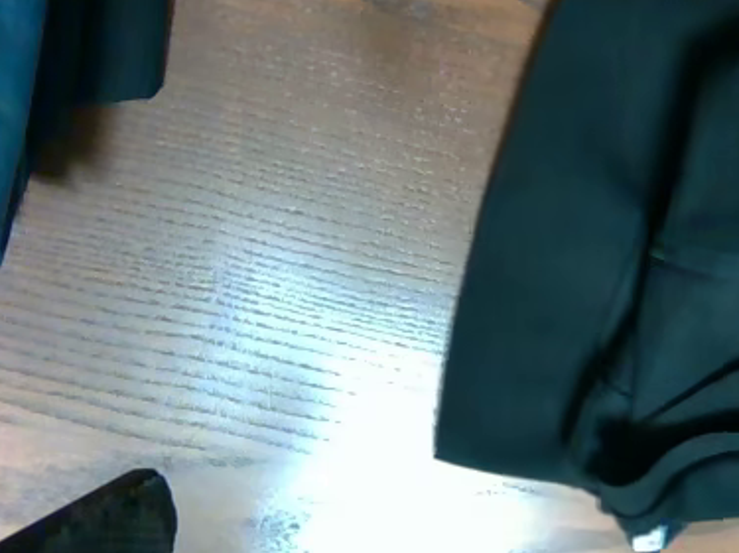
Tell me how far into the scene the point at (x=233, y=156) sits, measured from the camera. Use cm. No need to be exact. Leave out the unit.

24

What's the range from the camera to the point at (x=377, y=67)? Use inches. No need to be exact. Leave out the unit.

9

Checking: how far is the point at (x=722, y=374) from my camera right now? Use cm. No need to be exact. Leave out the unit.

24

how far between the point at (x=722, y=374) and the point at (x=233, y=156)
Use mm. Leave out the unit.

209

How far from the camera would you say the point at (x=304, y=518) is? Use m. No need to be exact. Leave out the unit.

0.28

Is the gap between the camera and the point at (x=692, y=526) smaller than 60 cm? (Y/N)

Y

